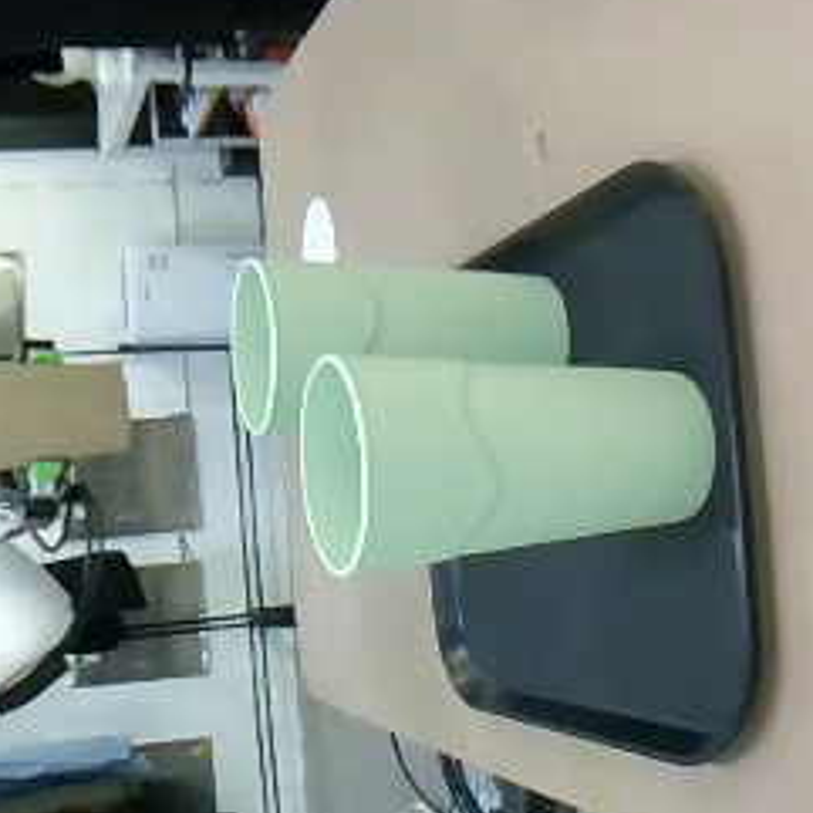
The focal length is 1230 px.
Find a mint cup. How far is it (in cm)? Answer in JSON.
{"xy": [298, 308], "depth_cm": 54.8}
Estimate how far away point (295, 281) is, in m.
0.554
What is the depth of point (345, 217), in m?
0.931
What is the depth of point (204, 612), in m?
4.303
